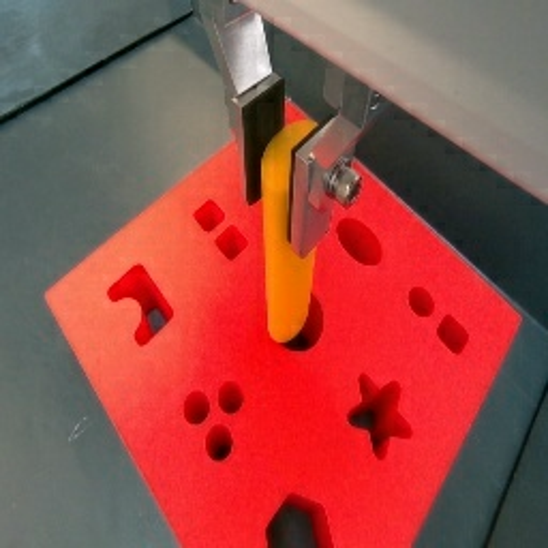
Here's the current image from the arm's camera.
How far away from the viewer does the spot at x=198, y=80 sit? 38.5 cm
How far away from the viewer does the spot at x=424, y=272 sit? 23.8 cm
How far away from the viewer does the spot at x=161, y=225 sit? 24.0 cm
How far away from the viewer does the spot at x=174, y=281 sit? 22.3 cm
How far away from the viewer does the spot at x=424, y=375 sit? 20.7 cm
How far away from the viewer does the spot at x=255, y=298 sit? 22.1 cm
